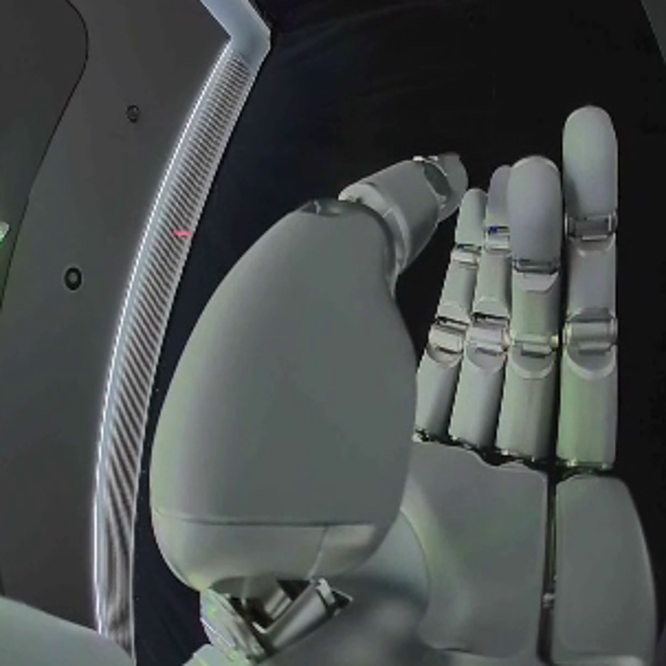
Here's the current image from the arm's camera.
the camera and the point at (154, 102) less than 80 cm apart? No.
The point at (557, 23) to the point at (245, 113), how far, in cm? About 135.5 cm apart.
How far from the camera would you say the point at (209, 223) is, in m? The depth is 1.275 m.
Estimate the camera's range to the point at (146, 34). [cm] About 111.8 cm.
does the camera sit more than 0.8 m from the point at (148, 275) Yes.
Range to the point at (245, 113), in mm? The camera is 1295 mm from the point at (245, 113).
